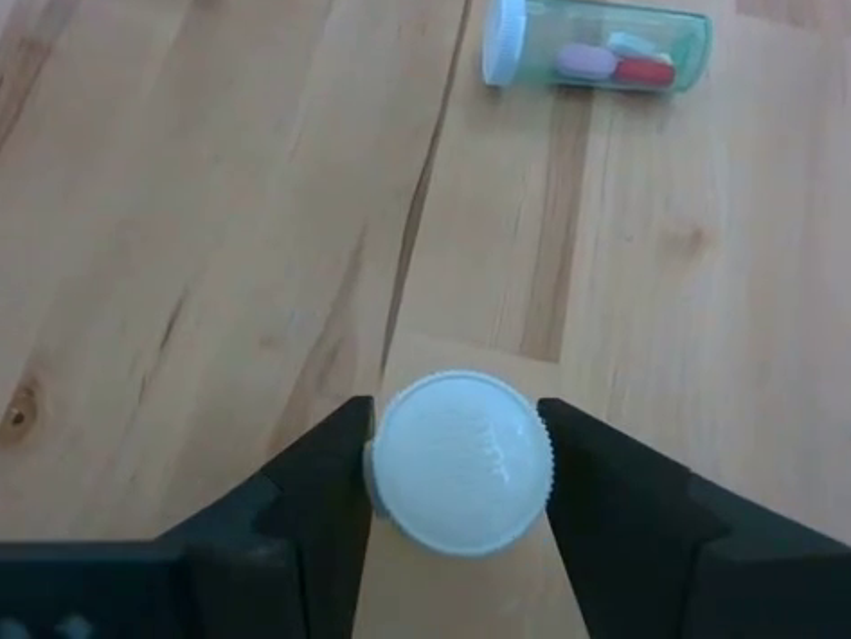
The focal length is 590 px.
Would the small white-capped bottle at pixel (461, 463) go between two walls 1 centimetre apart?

no

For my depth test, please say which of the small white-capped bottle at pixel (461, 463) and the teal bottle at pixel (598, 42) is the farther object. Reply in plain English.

The farther one is the teal bottle.

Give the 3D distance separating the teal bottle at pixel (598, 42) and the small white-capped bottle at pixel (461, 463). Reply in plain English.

14.6 centimetres or so.

